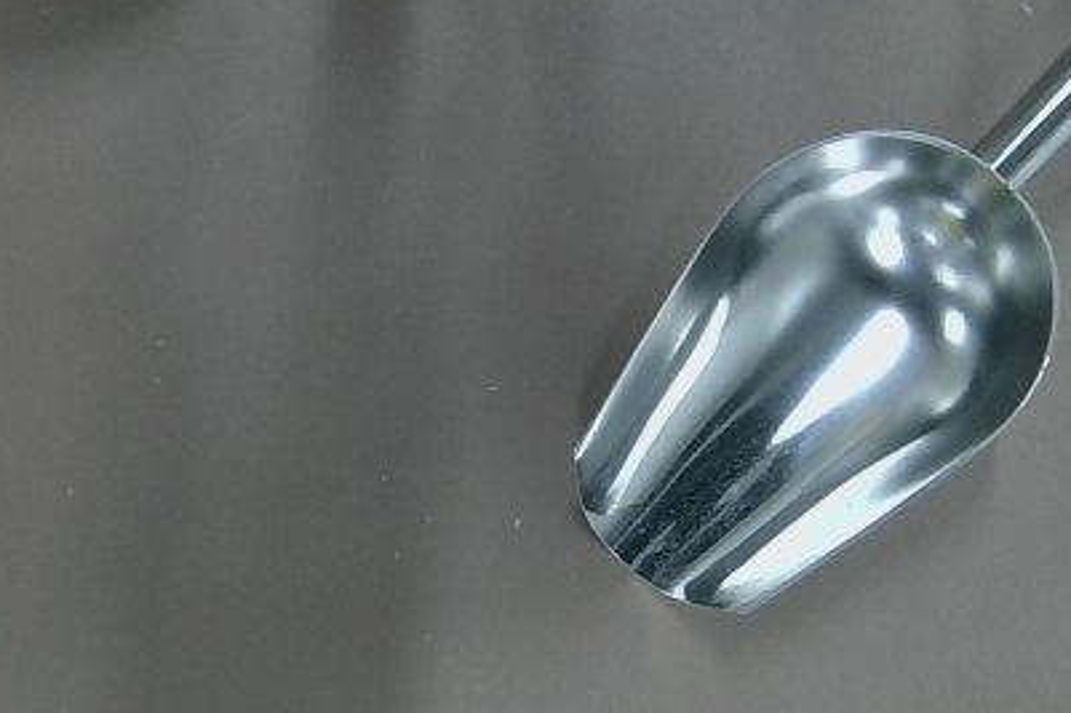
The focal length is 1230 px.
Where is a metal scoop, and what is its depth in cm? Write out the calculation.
Pixel: (850, 335)
Edge pixels: (838, 140), (1048, 349)
Size in the image = √((1048 − 838)² + (349 − 140)²) = 296 px
Real size ≈ 8.1 cm
Depth = focal length × real size ÷ size in the image = 1230 × 8.1 ÷ 296 = 33.7 cm
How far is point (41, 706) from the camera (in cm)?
38.4
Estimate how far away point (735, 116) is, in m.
0.386
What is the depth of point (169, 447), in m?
0.387
